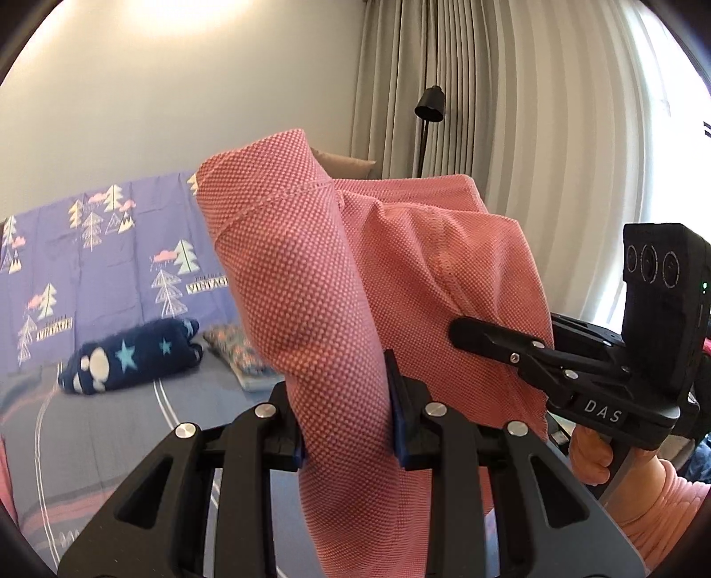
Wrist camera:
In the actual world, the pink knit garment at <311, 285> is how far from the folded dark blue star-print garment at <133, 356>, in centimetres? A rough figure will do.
53 centimetres
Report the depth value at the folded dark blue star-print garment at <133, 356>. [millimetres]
391 millimetres
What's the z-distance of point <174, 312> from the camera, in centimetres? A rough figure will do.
68 centimetres
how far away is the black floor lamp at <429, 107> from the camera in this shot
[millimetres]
906 millimetres
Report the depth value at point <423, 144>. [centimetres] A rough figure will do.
121 centimetres
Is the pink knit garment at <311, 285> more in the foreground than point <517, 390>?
yes
